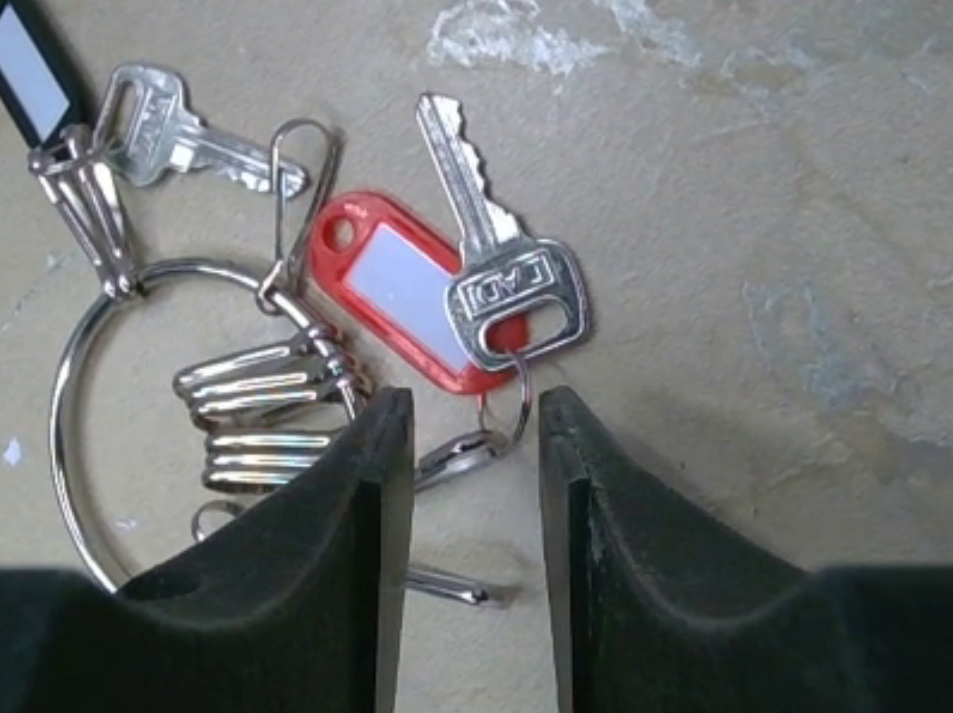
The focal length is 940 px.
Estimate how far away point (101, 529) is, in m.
0.22
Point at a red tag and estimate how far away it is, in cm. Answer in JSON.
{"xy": [379, 261], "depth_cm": 18.0}
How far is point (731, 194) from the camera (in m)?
0.16
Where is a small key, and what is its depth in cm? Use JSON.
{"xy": [518, 273], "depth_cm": 17.1}
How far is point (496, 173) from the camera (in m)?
0.17
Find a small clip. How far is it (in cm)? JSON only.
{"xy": [75, 178], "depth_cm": 20.6}
